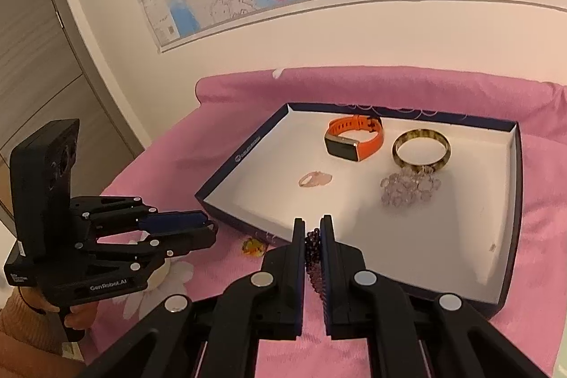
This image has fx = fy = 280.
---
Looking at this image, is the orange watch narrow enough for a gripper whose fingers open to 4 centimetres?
No
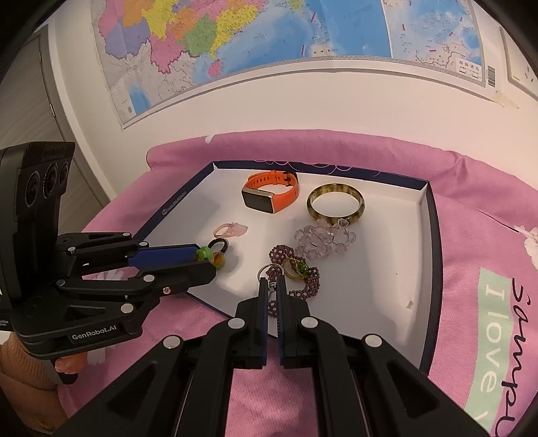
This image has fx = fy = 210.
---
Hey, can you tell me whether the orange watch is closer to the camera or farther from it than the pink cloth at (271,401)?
Farther
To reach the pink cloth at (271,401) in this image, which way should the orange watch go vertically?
Down
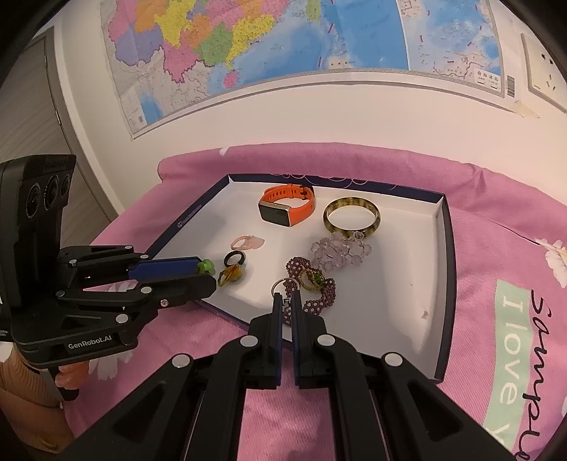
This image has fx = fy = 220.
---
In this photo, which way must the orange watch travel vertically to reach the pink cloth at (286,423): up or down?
Down
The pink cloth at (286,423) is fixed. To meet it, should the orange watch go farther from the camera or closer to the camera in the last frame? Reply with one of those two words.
Closer
